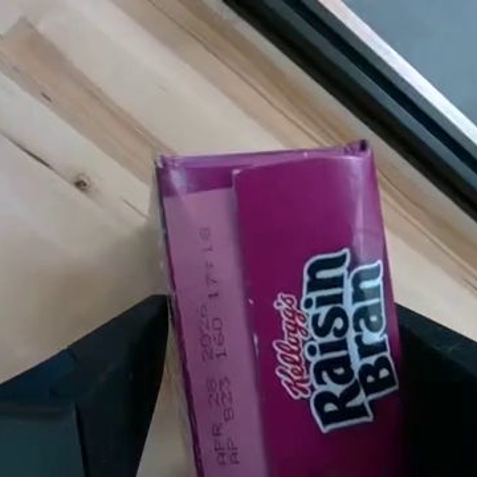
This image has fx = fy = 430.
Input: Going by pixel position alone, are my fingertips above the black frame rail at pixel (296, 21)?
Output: no
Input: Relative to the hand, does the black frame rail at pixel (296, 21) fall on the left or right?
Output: right
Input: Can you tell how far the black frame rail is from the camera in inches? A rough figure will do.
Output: 8
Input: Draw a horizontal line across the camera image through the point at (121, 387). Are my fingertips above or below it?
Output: above
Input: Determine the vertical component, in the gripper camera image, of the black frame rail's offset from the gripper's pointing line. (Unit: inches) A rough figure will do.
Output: up by 3
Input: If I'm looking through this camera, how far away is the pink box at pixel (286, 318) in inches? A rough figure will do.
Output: 3
